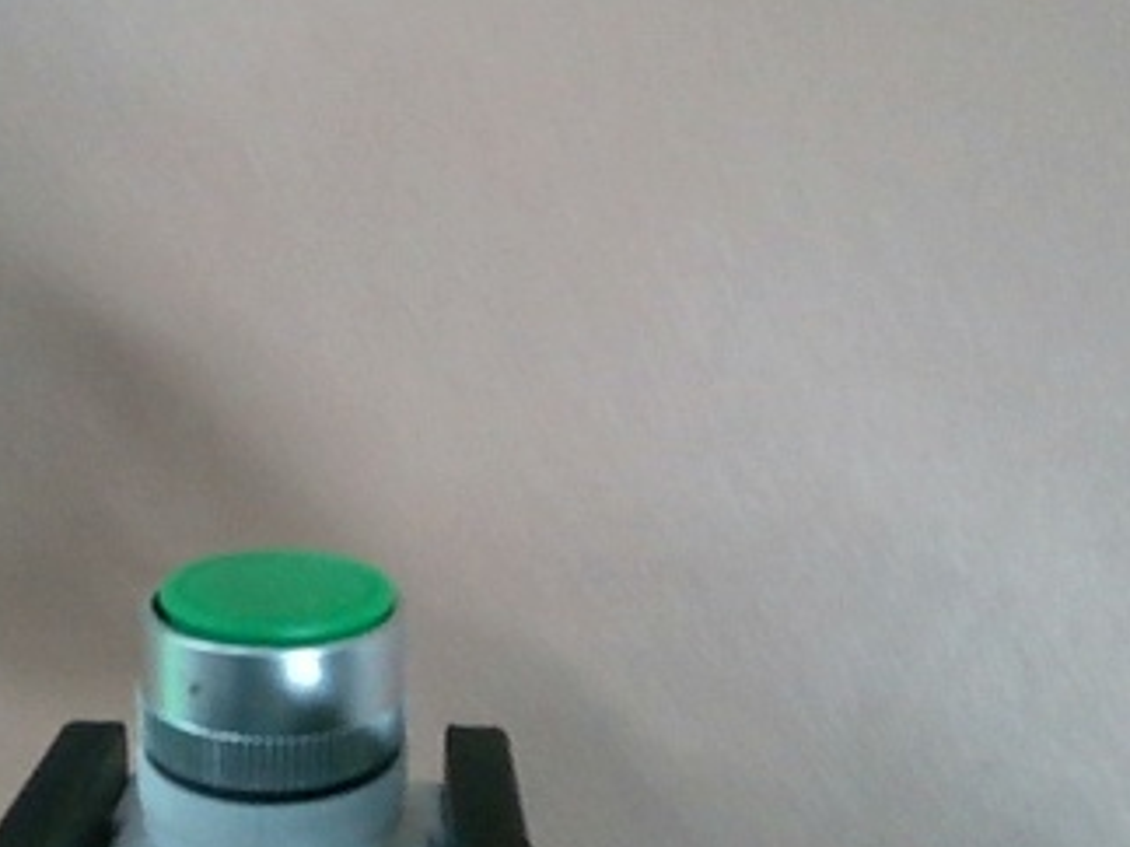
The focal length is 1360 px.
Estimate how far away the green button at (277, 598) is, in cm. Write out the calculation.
True size ≈ 2.4 cm
Opposite edges: (159, 598), (393, 598)
Apparent size = 393 - 159 = 234 px
Distance from the camera = focal length * true size / apparent size = 1360 * 2.4 / 234 = 13.9 cm
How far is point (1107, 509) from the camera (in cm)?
22.6
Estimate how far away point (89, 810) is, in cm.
14.3
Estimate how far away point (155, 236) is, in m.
0.220
